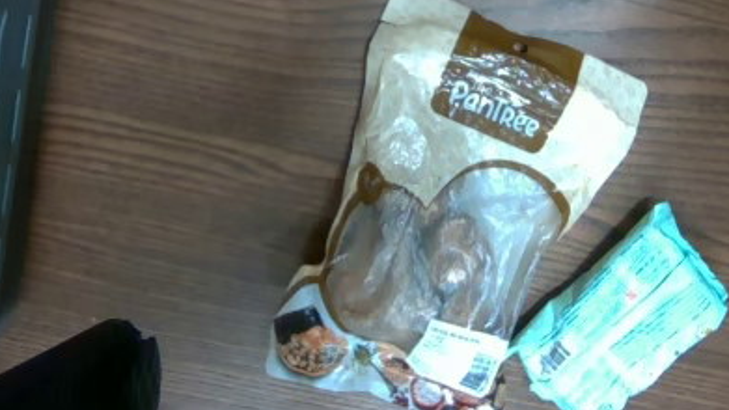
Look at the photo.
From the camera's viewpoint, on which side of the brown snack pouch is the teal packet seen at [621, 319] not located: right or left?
left
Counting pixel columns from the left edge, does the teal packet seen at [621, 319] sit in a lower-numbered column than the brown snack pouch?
no
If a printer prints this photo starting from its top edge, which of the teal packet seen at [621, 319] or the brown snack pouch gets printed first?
the brown snack pouch
